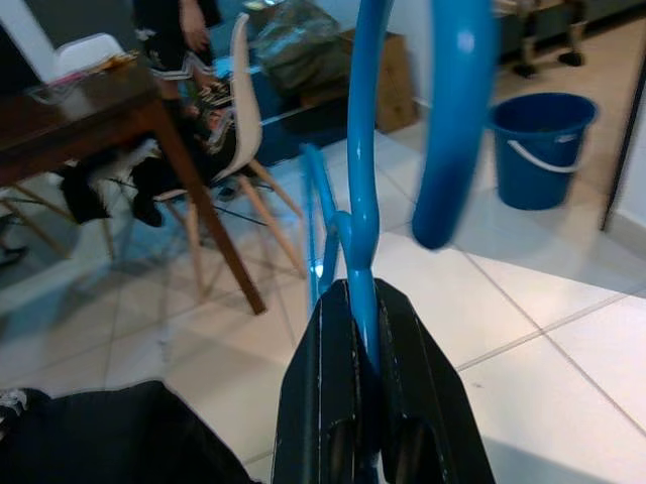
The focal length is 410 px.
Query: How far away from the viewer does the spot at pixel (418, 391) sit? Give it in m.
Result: 0.068 m
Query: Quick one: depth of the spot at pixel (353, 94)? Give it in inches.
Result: 4.1 in
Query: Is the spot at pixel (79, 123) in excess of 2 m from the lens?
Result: no
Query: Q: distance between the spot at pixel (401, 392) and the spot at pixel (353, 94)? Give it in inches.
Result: 2.8 in
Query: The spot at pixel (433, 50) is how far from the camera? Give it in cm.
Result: 5.5 cm
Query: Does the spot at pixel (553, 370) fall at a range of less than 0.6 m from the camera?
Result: no
